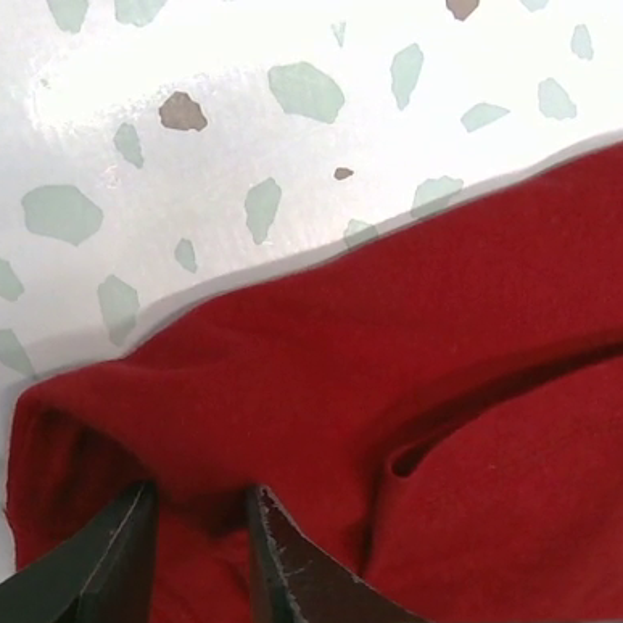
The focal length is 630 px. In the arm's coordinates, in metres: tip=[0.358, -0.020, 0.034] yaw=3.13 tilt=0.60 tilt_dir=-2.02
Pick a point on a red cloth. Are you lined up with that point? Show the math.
Red cloth: pixel (486, 403)
Going straight down, the gripper lands at: (190, 478)
Gap right in the picture ≈ 0.094 m
Gap up in the picture ≈ 0.009 m
Picture right, in the arm's axes = (cos(yaw), sin(yaw)) = (cos(3.13), sin(3.13)) = (-1.000, 0.012)
Picture up, in the arm's axes = (-sin(yaw), cos(yaw)) = (-0.012, -1.000)
Move = gap right * picture right + gap up * picture up = 0.094 * (-1.000, 0.012) + 0.009 * (-0.012, -1.000) = (-0.094, -0.008) m
Target = tip + move = (0.358, -0.020) + (-0.094, -0.008) = (0.264, -0.028) m
Length of the move = sqrt((-0.094)^2 + (-0.008)^2) = 0.094 m
Lined up (within 0.02 m)? 0.094 >= 0.02, so no
